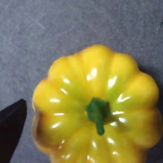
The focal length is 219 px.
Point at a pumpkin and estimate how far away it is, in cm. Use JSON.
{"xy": [98, 110], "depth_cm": 11.3}
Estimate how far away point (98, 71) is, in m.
0.12
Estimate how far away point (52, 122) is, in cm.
11.7
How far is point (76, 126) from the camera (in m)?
0.12
